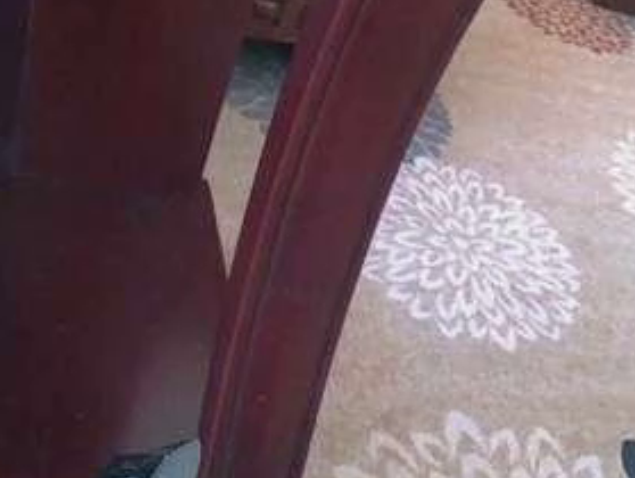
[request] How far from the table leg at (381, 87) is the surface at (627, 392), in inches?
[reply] 26.8 inches
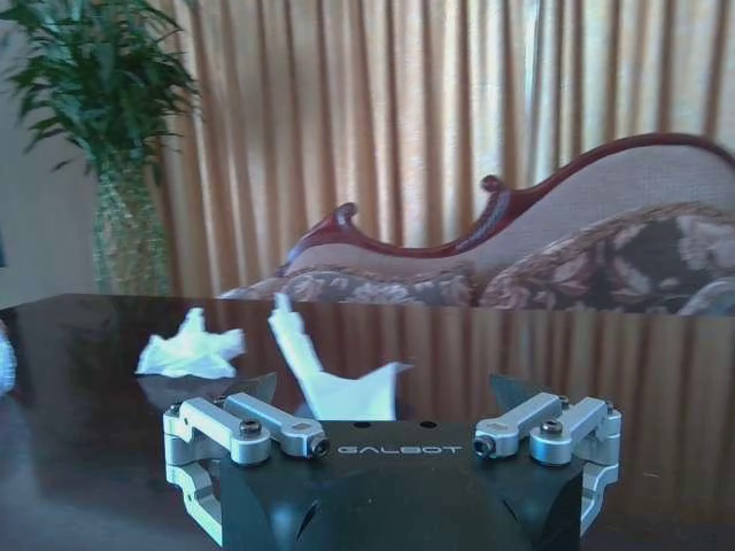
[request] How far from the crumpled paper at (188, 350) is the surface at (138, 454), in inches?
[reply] 4.2 inches
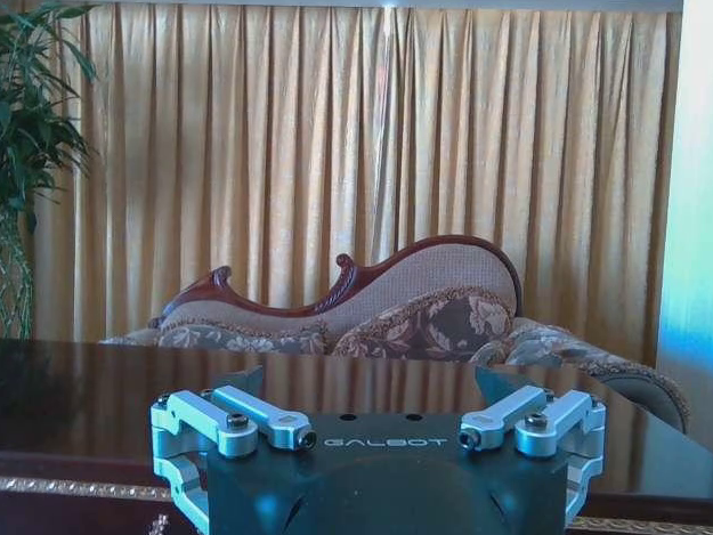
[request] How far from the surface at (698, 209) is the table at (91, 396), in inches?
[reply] 91.3 inches
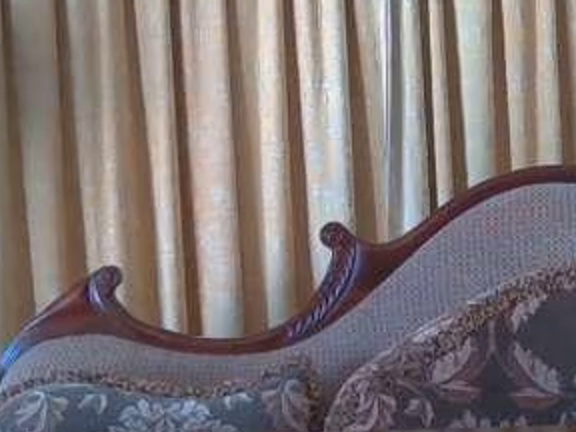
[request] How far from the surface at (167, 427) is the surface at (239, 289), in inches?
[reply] 32.9 inches
